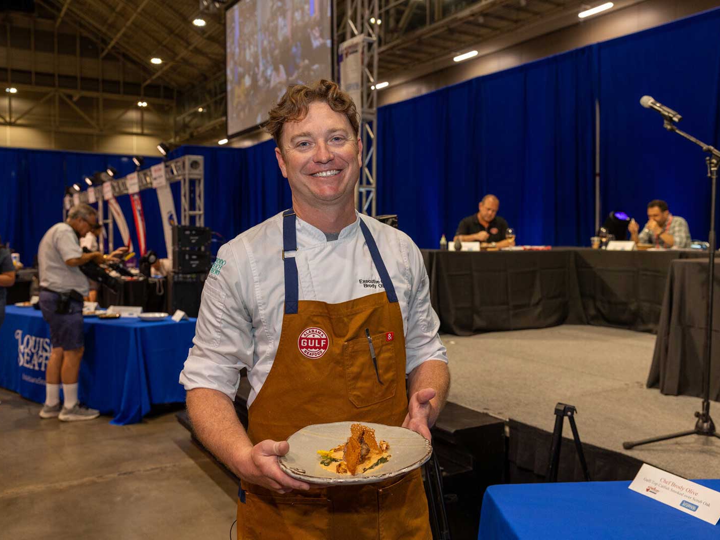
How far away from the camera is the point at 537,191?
9.00m

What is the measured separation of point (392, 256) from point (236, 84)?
7074mm

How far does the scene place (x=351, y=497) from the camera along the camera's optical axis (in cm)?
110

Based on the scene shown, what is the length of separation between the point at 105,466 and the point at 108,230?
30.7 feet

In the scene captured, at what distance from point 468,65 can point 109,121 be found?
11.0 meters

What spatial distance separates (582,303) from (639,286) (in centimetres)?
75

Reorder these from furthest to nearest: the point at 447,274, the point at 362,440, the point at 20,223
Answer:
1. the point at 20,223
2. the point at 447,274
3. the point at 362,440

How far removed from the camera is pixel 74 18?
1602 centimetres

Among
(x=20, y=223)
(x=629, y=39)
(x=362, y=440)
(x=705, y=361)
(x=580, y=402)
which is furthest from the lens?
(x=20, y=223)

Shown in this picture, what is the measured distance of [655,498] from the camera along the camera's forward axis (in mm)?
1177

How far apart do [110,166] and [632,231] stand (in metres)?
13.7

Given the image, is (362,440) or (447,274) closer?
(362,440)

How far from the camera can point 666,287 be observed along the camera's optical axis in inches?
134

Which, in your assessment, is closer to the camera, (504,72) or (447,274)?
(447,274)

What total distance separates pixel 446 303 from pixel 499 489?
13.9ft

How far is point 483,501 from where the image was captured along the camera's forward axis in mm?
1248

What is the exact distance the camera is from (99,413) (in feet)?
14.0

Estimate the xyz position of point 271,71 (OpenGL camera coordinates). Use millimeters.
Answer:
(-967, 2185, -6714)

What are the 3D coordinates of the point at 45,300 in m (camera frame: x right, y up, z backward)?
(-2.02, -0.20, -3.93)

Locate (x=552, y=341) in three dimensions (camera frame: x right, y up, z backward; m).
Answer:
(1.59, -0.59, -5.04)

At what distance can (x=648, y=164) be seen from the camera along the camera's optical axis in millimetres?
7559

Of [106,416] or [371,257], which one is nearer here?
[371,257]

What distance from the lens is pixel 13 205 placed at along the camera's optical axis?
48.4 feet
